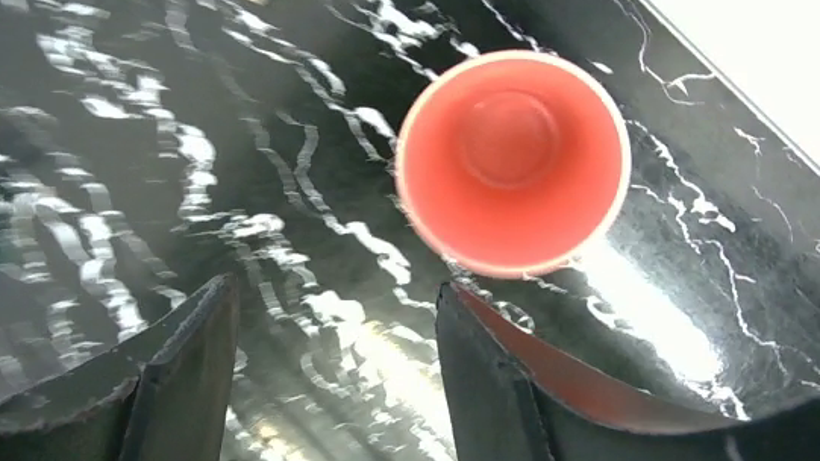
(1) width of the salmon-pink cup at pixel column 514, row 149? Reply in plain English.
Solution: Edge to edge, the salmon-pink cup at pixel column 514, row 149 spans 8.6 cm.
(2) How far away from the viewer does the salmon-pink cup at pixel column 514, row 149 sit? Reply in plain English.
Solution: The estimated depth of the salmon-pink cup at pixel column 514, row 149 from the camera is 34.3 cm.
